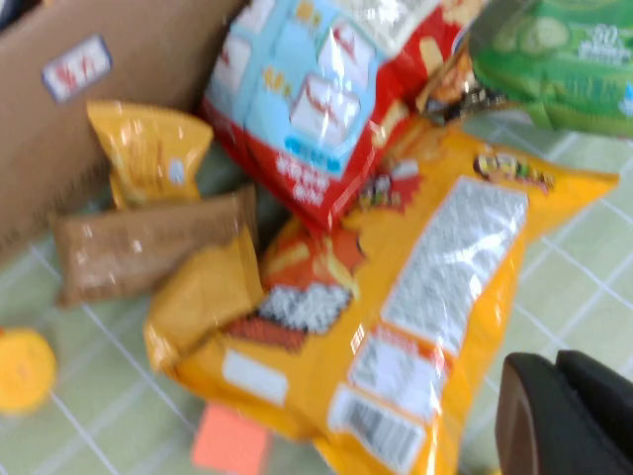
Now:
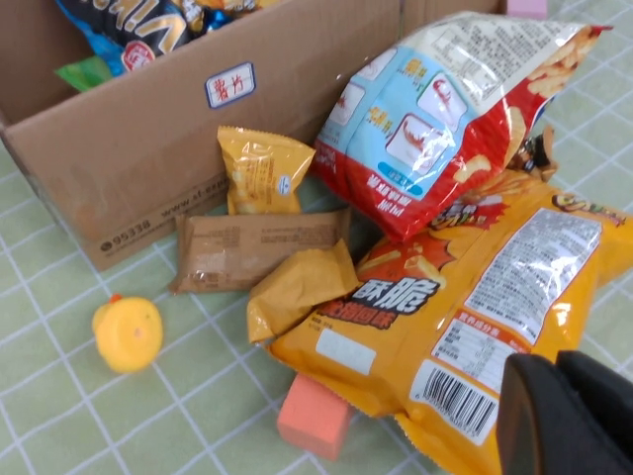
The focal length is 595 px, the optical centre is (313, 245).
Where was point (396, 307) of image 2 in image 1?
[307, 326]
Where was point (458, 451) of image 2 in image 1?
out of view
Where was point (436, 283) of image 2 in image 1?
[349, 293]
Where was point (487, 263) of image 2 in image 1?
[403, 261]
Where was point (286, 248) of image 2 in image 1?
[185, 245]
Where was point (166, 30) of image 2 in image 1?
out of view
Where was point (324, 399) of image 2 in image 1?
[240, 428]
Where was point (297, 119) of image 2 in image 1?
[177, 79]
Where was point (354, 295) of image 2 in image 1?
[261, 312]
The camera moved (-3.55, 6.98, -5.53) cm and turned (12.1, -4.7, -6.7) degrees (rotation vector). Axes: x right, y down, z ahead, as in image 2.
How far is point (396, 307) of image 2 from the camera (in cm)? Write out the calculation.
Match in image 1: (307, 326)
Lens distortion: small
Without the rotation = (307, 326) rotated by (-12.1, 4.7, 6.7) degrees = (339, 461)
Shift in y = 461 - 307 = 154 px
Pixels from centre = 461 - 245 = 216 px
Depth = (focal length * move down - pixels from centre * move ahead) / shift = (595 * 6.98 - 216 * (-5.53)) / 154 = (4153.1 - (-1194.48)) / 154 = 5347.58 / 154 = 34.7 cm
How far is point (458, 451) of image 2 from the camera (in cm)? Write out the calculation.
Match in image 1: out of view, so can't triangulate
Depth: about 30.5 cm
